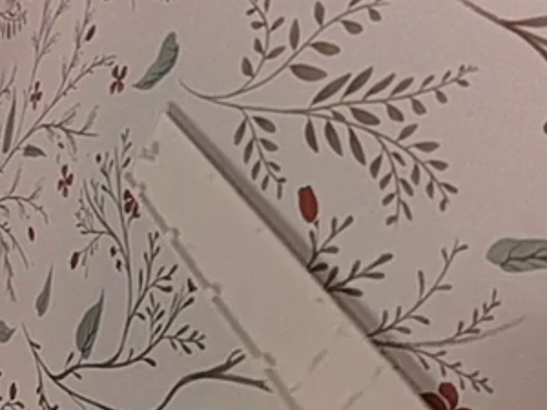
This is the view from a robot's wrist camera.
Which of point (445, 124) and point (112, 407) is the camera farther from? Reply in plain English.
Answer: In this photo, of point (445, 124) and point (112, 407), the more distant one is point (112, 407).
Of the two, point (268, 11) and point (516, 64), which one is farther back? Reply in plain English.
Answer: In this photo, of point (268, 11) and point (516, 64), the more distant one is point (268, 11).
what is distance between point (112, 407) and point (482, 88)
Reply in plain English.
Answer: distance from point (112, 407) to point (482, 88) is roughly 17.2cm
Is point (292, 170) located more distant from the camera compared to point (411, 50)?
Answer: yes
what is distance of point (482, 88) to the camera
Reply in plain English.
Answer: From the lens, point (482, 88) is about 12.4cm away.
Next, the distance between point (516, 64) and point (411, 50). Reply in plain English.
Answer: The actual distance between point (516, 64) and point (411, 50) is close to 2.7cm.
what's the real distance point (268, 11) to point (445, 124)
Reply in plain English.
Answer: A straight line from point (268, 11) to point (445, 124) would be 6.9cm long.
